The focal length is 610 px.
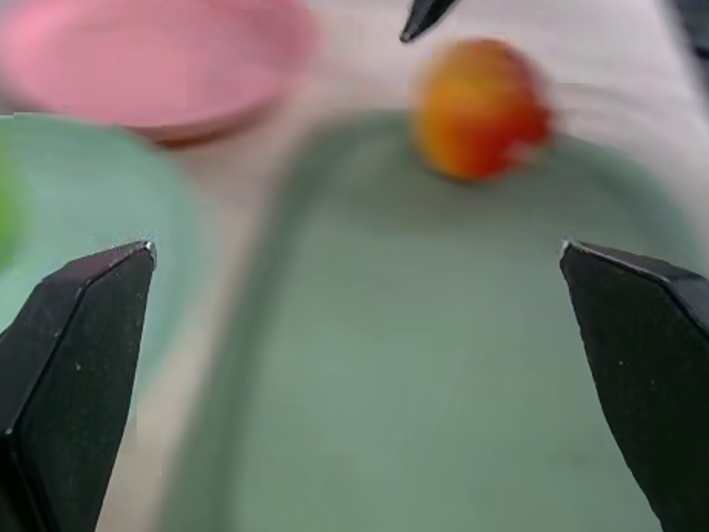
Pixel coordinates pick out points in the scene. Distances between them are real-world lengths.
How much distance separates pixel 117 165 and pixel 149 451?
145mm

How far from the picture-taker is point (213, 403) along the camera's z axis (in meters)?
0.223

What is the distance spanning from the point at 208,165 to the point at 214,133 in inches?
1.03

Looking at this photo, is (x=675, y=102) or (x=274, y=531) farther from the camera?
(x=675, y=102)

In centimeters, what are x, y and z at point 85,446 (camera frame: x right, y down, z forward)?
(-3.2, 2.2, 7.2)

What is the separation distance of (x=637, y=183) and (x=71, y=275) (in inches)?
12.59

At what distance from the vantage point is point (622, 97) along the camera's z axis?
0.392 metres

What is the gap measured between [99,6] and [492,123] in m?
0.278

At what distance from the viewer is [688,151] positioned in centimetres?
36.1

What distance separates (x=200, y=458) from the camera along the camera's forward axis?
20.9cm

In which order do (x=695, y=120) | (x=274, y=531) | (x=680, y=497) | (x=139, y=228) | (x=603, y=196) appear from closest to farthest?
(x=680, y=497) < (x=274, y=531) < (x=139, y=228) < (x=603, y=196) < (x=695, y=120)

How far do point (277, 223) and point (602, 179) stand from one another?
0.576 ft

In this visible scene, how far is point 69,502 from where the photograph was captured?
0.068 m

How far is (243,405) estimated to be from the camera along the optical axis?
22.4 centimetres

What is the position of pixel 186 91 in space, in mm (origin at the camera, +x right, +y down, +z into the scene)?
(-97, -102, 342)

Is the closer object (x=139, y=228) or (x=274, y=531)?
(x=274, y=531)

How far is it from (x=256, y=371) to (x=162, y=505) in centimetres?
5.8

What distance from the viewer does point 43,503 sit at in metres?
0.063

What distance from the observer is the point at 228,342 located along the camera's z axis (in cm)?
24.0

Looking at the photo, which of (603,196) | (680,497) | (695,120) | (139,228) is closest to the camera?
(680,497)

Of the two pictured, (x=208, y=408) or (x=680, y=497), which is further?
(x=208, y=408)

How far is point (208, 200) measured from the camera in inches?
11.52

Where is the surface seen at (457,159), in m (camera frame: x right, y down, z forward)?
(0.050, -0.053, 0.300)
